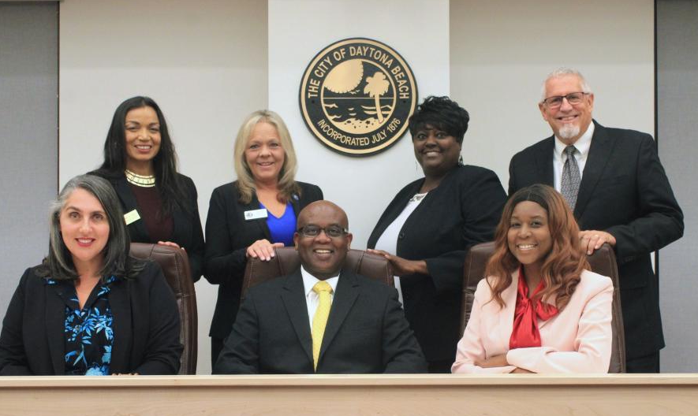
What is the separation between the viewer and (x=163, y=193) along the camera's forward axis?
3.54 metres

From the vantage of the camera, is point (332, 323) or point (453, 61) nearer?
point (332, 323)

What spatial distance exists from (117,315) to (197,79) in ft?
7.69

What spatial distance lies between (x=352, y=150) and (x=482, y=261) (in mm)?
1354

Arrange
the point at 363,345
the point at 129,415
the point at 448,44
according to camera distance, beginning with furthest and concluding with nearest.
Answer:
the point at 448,44, the point at 363,345, the point at 129,415

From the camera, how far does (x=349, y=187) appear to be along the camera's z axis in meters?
4.43

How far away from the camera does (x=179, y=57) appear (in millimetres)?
4925

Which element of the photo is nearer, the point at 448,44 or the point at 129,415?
the point at 129,415

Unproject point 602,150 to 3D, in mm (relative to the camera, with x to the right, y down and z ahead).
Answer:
(978, -223, 3388)

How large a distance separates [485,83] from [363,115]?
36.0 inches

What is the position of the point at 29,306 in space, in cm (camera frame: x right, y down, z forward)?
(-105, 32, 286)

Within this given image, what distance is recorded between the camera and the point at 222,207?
11.9 feet

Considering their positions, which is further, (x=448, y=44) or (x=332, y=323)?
(x=448, y=44)

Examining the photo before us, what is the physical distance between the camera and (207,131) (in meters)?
4.96

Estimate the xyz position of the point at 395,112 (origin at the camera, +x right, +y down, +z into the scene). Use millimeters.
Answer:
(233, -481, 4403)

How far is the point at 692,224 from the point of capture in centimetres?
486

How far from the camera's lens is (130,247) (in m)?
3.11

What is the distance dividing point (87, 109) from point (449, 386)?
3332 mm

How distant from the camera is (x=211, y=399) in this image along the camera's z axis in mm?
2205

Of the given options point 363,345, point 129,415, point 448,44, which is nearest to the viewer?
point 129,415

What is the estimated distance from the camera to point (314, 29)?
4.40m

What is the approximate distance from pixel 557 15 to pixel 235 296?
2.56 m

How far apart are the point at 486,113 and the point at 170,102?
1783mm
